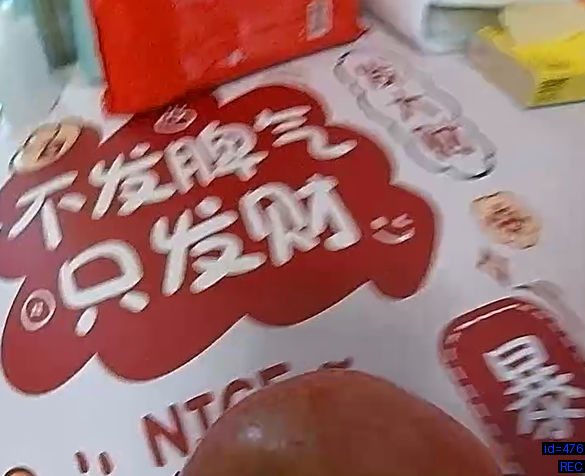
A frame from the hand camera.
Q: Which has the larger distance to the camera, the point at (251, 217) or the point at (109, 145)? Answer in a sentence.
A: Checking the point at (251, 217) against the point at (109, 145), the farther from the camera turns out to be the point at (109, 145).
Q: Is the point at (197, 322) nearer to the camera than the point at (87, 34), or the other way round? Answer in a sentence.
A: Between the point at (197, 322) and the point at (87, 34), the nearer to the camera turns out to be the point at (197, 322).
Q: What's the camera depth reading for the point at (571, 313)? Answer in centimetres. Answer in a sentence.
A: The photo places the point at (571, 313) at a depth of 31.1 centimetres.
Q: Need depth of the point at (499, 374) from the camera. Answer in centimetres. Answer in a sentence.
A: The photo places the point at (499, 374) at a depth of 28.1 centimetres.
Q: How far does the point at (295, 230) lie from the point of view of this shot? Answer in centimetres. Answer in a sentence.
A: Measured from the camera, the point at (295, 230) is 35.7 centimetres away.
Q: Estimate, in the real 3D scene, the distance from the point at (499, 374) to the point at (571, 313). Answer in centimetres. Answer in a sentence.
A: The Euclidean distance from the point at (499, 374) to the point at (571, 313) measures 8.1 centimetres.
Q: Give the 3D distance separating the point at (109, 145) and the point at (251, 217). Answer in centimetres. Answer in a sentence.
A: As the crow flies, the point at (109, 145) to the point at (251, 217) is 16.6 centimetres.
